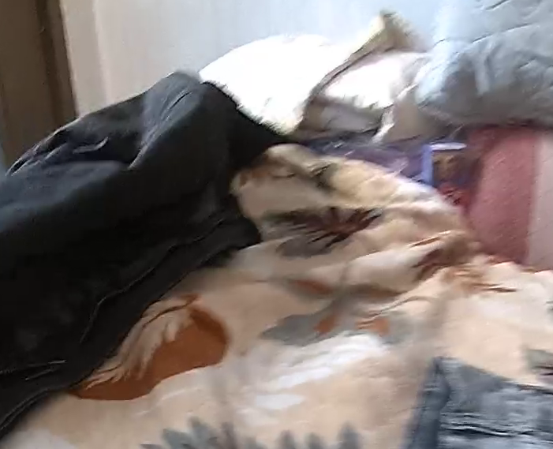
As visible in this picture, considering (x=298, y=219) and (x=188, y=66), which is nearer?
(x=298, y=219)

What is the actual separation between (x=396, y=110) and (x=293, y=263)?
27.5 centimetres

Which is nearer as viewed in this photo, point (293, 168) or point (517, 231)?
point (517, 231)

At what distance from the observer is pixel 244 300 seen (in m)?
0.387

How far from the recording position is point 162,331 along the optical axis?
337 mm

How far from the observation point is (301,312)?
400mm

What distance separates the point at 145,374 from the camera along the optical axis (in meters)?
0.312

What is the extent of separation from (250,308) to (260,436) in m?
0.122

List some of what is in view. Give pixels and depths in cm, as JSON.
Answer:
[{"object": "cream leaf-print blanket", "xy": [192, 394], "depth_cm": 29.1}]

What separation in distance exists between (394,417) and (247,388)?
10.3 cm

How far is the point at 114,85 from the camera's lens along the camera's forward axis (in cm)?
114.1

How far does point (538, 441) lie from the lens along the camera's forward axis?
25.4cm

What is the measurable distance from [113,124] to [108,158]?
114 millimetres

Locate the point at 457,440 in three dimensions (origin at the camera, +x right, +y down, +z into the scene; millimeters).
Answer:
(117, 123, 263)

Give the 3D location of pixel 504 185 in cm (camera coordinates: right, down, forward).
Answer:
(30.1, -6.9, 59.7)

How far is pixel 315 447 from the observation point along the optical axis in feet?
0.868

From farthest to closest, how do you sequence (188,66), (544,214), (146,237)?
(188,66), (544,214), (146,237)

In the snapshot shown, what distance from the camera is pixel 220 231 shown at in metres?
0.495
